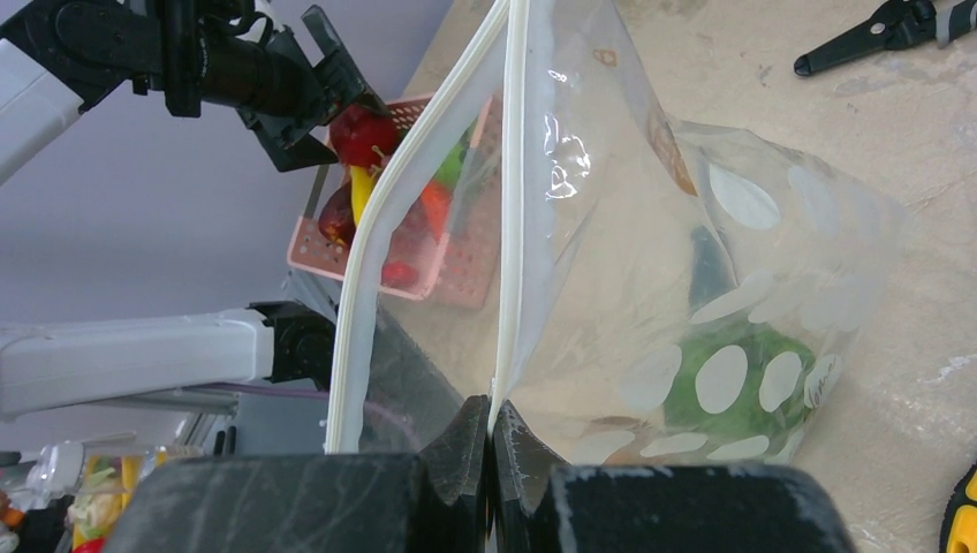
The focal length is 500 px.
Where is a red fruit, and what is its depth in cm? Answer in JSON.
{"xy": [364, 135], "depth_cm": 54.1}
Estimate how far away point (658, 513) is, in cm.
3.2
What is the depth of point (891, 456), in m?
0.276
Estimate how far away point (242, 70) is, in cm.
39.2
